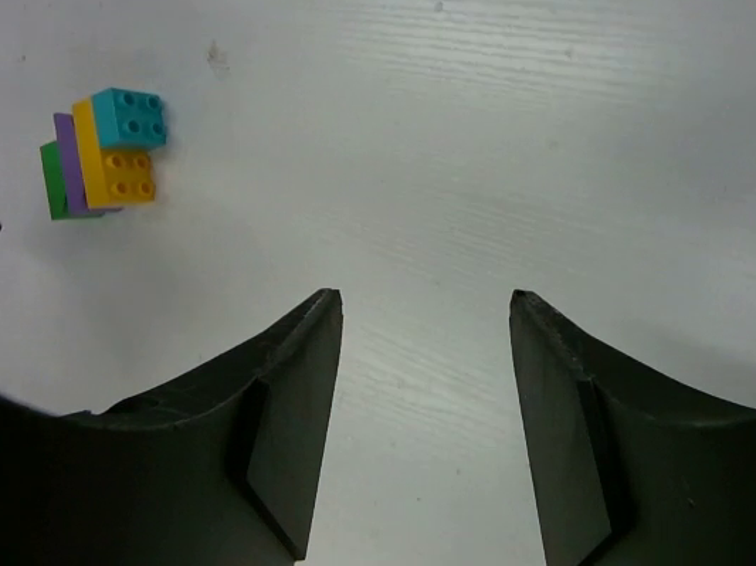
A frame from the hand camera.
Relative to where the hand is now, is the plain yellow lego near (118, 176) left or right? Left.
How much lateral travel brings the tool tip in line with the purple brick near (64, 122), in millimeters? Left 218 mm.
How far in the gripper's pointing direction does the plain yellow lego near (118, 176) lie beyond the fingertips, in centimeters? 15.3 cm.
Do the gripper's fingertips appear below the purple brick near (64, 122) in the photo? Yes.
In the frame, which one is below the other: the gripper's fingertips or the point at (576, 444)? The point at (576, 444).
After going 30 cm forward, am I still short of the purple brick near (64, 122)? No.
